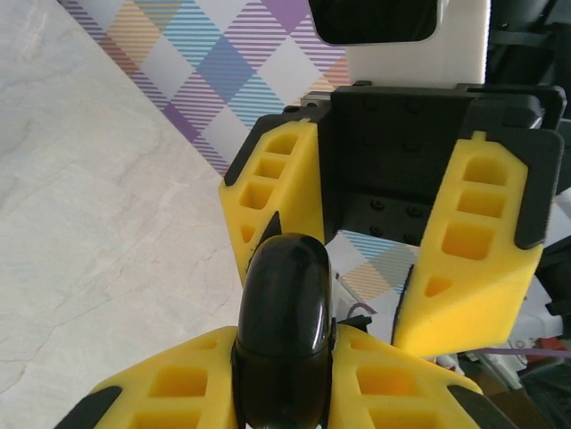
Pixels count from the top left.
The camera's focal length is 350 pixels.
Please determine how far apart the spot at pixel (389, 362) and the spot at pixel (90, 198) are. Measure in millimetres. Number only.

453

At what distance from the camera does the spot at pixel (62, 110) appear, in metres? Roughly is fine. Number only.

0.48

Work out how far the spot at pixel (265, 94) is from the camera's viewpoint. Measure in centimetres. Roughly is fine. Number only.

66

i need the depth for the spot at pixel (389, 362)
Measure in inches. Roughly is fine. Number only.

3

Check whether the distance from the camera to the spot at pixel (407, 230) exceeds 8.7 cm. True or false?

True.

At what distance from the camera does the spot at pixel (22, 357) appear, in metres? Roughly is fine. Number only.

0.30

